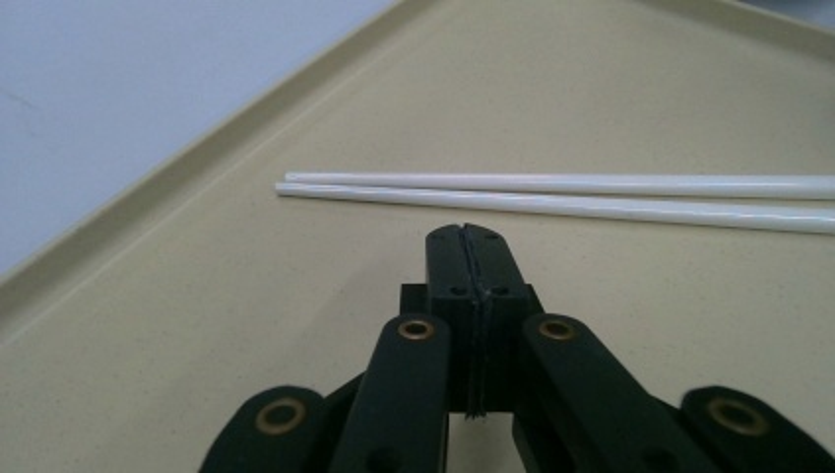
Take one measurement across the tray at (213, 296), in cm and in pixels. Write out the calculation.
True size ≈ 23.1 cm
Edge pixels: (65, 235), (814, 235)
Size in the image = 814 − 65 = 749 px
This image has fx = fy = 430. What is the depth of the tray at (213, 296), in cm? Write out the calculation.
Distance from the camera = focal length × true size / size in the image = 430 × 23.1 / 749 = 13.3 cm
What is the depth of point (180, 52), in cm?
19.7
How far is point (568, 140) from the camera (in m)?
0.155
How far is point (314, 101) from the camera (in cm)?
17.0
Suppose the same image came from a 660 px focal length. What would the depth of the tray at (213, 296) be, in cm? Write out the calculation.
Distance from the camera = focal length × true size / size in the image = 660 × 23.1 / 749 = 20.4 cm
